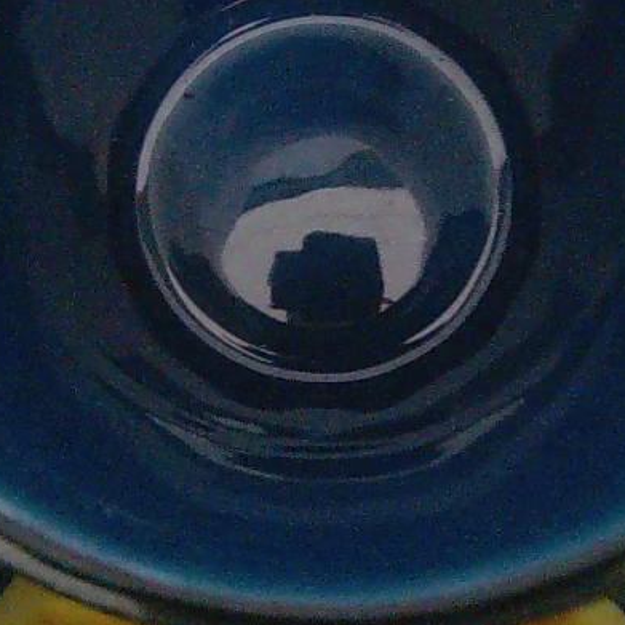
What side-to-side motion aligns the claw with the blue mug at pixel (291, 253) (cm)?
left by 0.2cm

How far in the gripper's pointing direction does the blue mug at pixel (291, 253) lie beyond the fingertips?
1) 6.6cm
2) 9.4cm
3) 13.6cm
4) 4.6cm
4

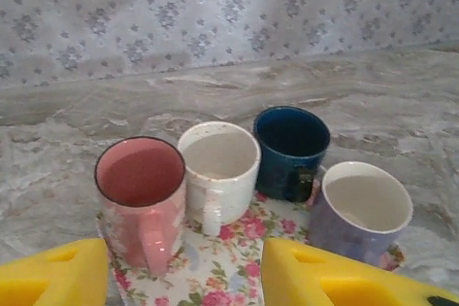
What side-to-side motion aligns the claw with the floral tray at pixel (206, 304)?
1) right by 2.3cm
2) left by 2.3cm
1

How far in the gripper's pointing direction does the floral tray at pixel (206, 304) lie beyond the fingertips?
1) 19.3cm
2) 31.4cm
1

